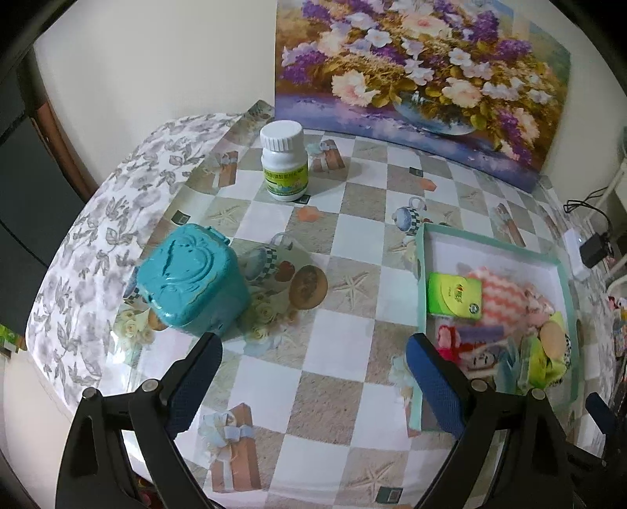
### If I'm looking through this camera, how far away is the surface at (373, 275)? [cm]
27.0

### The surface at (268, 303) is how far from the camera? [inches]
10.0

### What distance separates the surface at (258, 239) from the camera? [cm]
29.6

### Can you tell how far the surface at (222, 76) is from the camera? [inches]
16.5

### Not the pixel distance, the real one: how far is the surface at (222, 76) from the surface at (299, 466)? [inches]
29.1

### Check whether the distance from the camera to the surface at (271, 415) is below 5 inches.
No.

